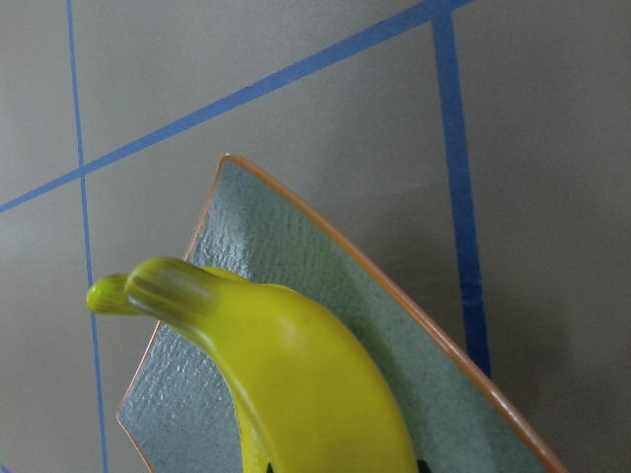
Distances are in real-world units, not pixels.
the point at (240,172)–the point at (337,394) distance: 11.7 cm
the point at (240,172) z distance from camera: 21.1 cm
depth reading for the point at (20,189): 61.0 cm
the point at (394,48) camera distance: 22.9 cm
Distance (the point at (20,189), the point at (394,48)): 57.8 cm
